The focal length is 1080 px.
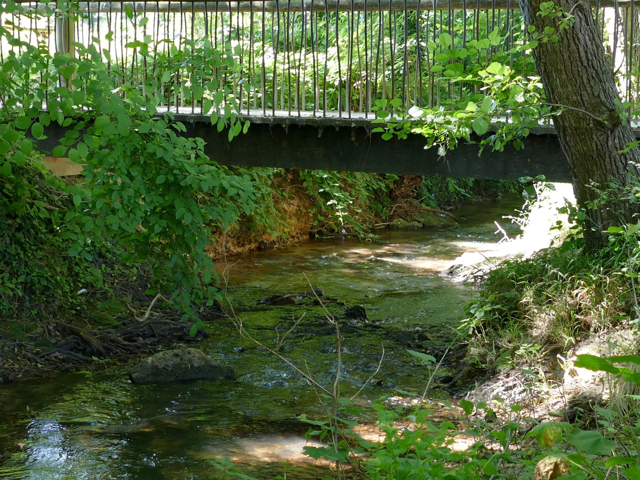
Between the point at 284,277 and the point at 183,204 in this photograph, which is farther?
the point at 284,277

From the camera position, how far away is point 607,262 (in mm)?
7577

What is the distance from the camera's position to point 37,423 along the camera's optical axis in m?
7.81

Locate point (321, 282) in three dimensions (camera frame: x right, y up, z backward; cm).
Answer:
(1, -50, -1273)

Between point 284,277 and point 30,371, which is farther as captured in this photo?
point 284,277

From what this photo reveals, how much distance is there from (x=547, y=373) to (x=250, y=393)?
7.82 feet

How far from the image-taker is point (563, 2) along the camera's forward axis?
741 cm

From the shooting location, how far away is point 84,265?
1026cm

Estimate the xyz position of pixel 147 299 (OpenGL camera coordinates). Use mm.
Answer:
(-1821, -630, -11353)

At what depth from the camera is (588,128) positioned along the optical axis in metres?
7.60

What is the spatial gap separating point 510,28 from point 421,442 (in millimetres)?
6235

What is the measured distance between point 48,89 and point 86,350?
2.77 meters

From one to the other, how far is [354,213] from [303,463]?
10.1m

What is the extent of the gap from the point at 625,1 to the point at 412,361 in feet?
10.8

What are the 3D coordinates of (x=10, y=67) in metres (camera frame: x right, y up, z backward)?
(-2.27, 1.26, -7.82)

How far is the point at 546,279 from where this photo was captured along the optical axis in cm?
822

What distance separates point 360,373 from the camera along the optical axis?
8.77m

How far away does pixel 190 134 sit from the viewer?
10710 mm

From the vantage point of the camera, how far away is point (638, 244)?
6973 millimetres

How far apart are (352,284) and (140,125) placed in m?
5.36
